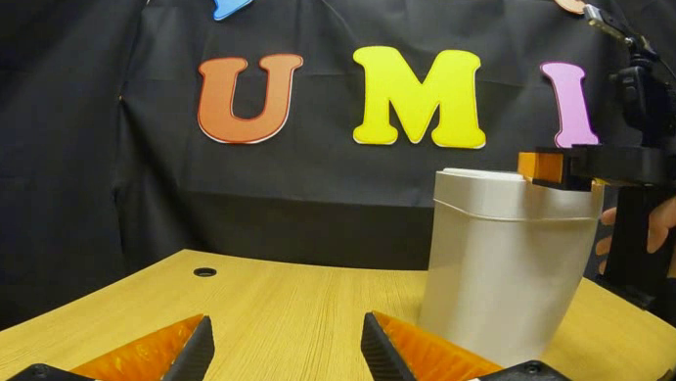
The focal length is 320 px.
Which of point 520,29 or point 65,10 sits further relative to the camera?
point 520,29

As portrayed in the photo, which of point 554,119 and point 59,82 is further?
point 554,119

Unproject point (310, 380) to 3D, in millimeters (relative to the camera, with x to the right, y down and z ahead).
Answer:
(-23, 241, 291)

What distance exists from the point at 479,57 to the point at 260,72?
25.66 inches

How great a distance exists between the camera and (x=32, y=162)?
48.9 centimetres

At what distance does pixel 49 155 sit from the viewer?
538mm

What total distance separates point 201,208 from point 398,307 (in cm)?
59.1

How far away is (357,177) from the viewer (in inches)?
31.49

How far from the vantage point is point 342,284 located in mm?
582

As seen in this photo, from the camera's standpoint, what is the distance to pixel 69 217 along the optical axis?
0.607 m

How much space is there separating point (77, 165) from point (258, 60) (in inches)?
24.23

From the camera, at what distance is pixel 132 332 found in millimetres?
311

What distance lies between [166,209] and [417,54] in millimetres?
882

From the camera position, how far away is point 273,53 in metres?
0.805

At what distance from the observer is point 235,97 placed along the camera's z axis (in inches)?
31.46

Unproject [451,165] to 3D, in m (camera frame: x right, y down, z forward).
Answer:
(0.311, -0.077, 0.813)

